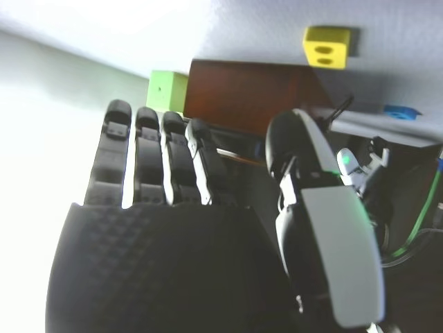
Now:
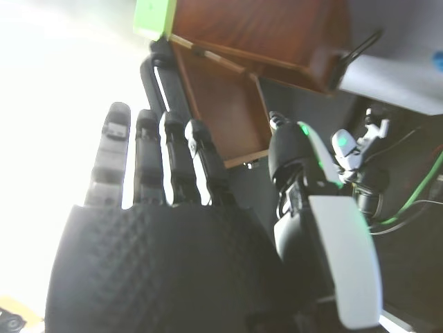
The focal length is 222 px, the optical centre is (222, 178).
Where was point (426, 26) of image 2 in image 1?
[364, 93]
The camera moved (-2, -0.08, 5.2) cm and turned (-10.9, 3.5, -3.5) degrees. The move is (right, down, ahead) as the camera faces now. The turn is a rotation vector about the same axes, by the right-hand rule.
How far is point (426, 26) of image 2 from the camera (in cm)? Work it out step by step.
Same point in image 1: (364, 93)
Lens distortion: too large to triangulate
Depth by eye ≈ 16.0 cm
